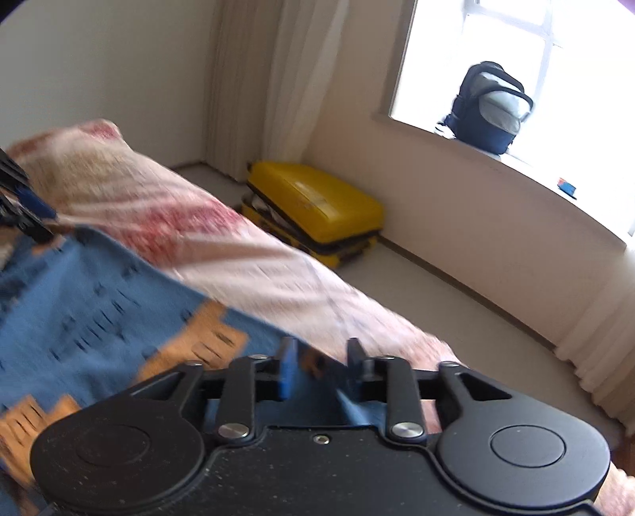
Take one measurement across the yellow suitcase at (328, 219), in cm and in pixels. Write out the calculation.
Physical size ~ 70.6 cm
Edges: (249, 175), (373, 245)
Size in the image = sqrt((373 - 249)**2 + (245 - 175)**2) = 142 px
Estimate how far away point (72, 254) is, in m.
0.194
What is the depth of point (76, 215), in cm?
24.3
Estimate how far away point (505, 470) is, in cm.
3.9
